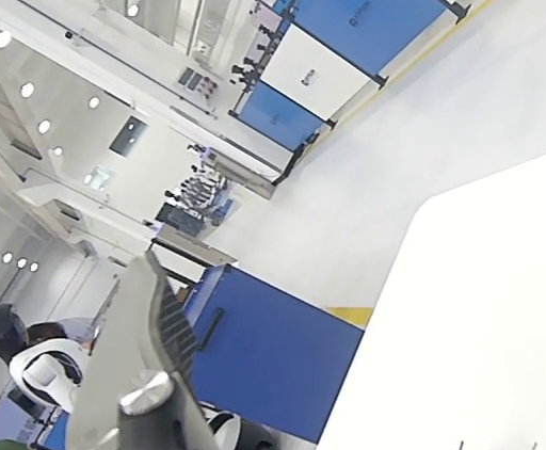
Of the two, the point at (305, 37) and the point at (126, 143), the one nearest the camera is the point at (305, 37).
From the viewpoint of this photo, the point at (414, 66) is 4.24 m away.
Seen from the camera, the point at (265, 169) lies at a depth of 5.85 m.
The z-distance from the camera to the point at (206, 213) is 6.42 m.
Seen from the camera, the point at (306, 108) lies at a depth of 5.82 m.
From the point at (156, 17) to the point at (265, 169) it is 2.31 m.
